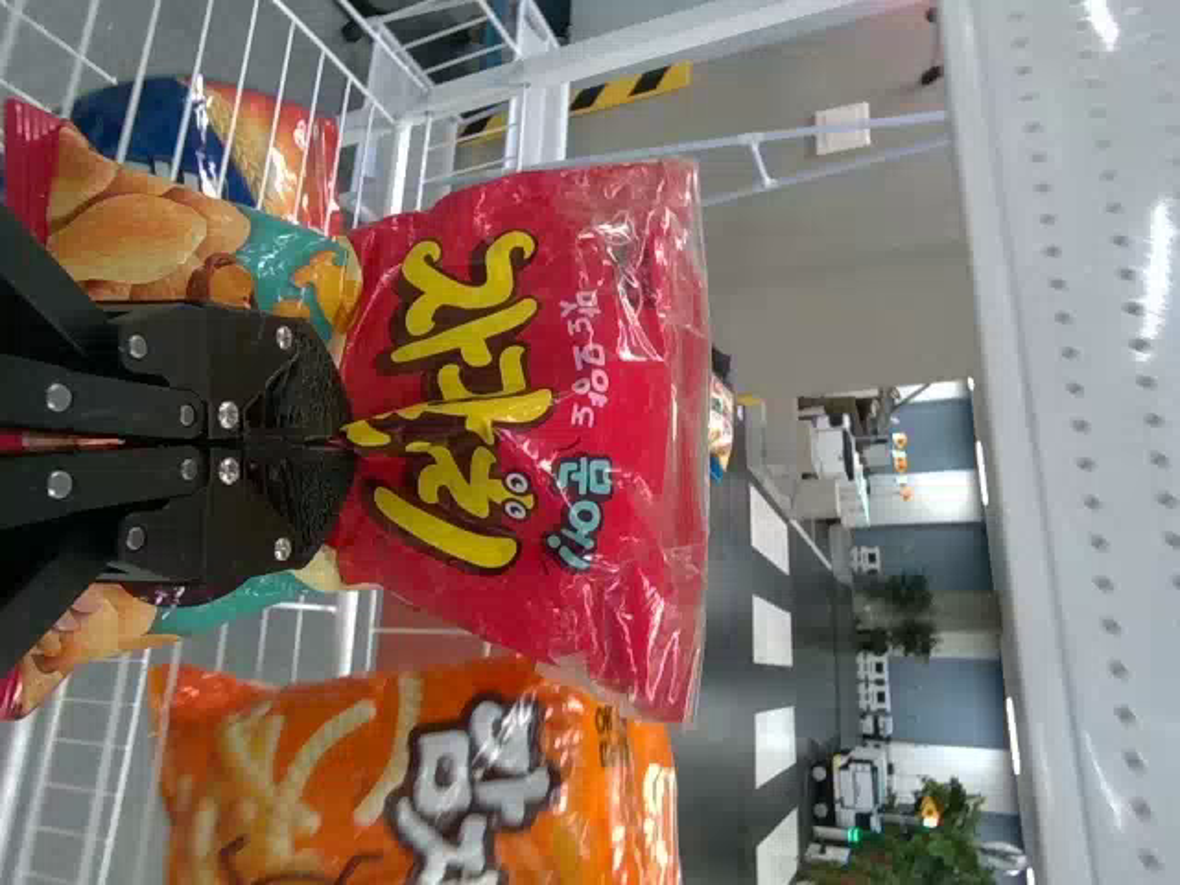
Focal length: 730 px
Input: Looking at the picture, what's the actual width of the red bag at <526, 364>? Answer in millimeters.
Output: My estimate is 94 millimeters.
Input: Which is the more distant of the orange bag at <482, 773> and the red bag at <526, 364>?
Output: I'd go with the orange bag.
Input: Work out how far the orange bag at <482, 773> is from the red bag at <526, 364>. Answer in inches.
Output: About 7.7 inches apart.
